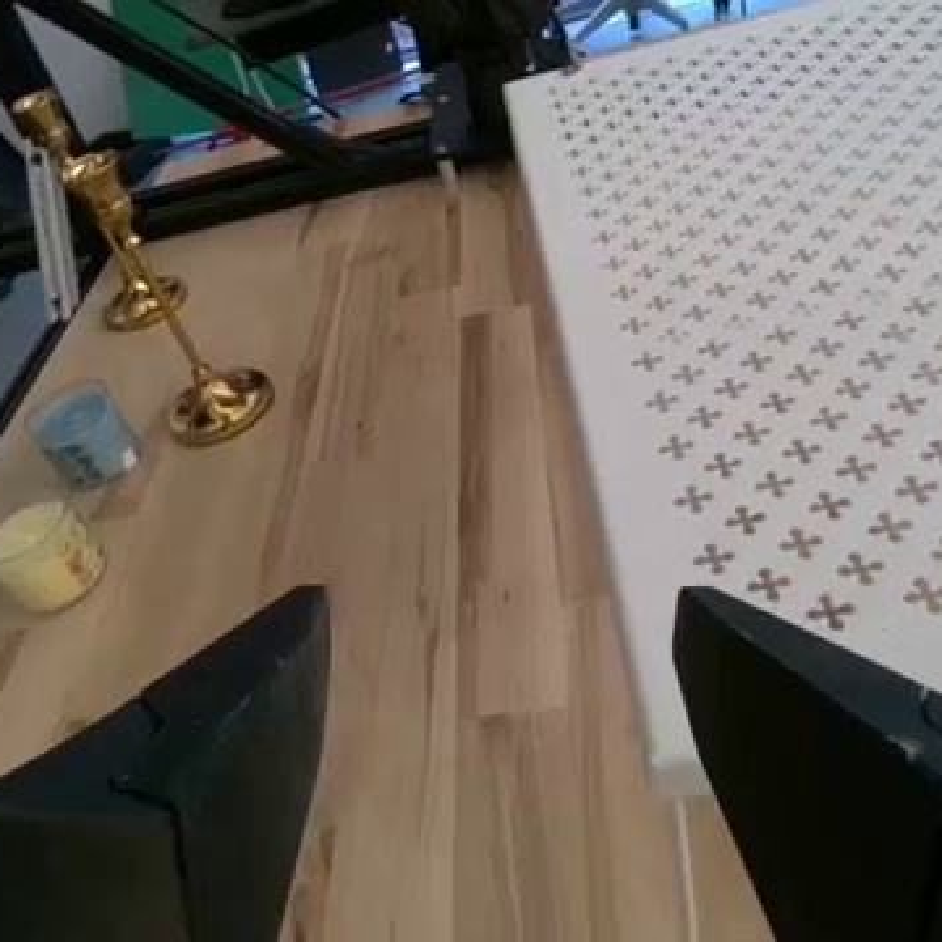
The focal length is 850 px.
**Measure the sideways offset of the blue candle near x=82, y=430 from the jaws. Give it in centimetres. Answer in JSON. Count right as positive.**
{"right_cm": -21.4}

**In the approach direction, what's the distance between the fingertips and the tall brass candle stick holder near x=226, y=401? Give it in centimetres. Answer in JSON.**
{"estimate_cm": 39.4}

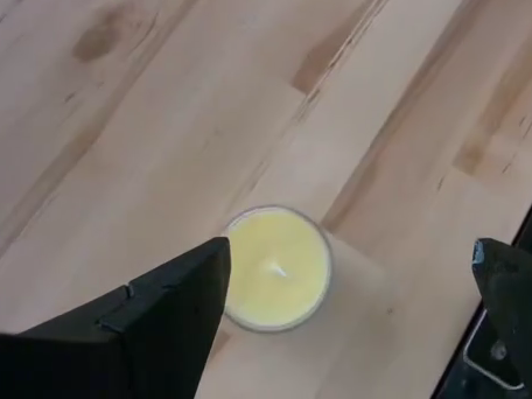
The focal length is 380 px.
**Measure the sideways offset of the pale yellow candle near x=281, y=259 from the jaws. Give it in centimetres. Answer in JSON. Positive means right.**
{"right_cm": -2.5}

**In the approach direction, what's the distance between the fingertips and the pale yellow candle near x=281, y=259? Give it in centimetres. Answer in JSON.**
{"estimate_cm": 4.3}

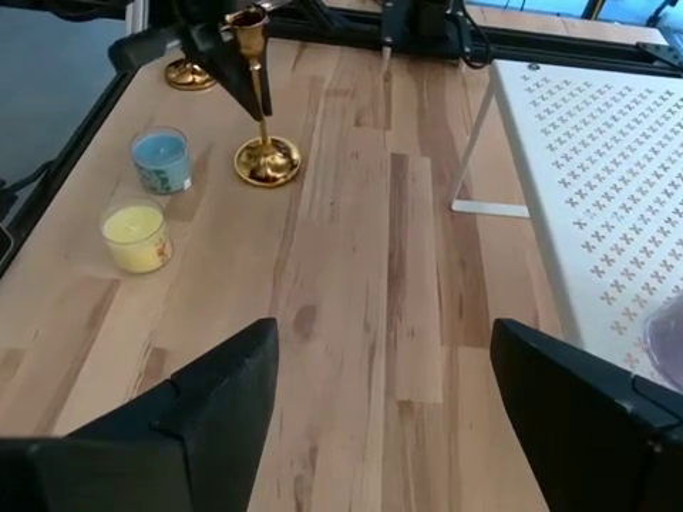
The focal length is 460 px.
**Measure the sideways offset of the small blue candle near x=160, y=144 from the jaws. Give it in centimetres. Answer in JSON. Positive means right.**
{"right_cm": -19.1}

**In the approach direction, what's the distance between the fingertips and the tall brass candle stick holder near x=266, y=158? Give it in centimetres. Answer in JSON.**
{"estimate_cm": 37.6}

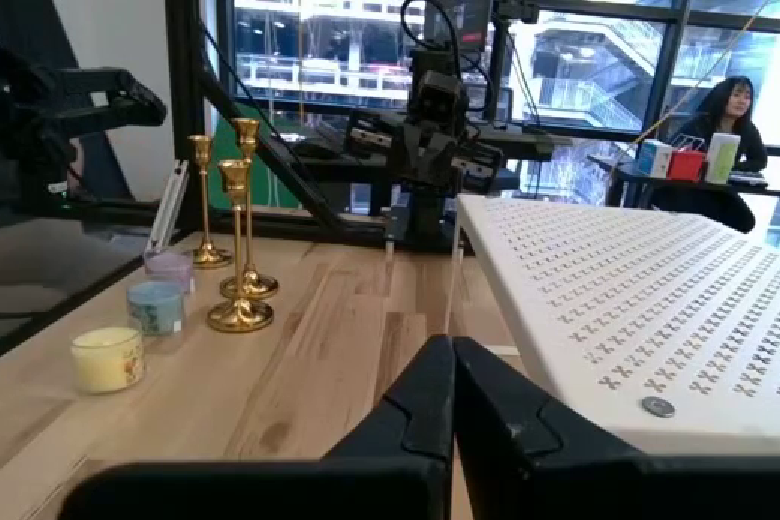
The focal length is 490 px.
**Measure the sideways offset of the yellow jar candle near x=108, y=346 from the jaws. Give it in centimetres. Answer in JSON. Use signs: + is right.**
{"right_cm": -24.1}

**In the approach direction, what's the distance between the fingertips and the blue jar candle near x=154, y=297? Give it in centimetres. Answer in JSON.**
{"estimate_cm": 32.4}

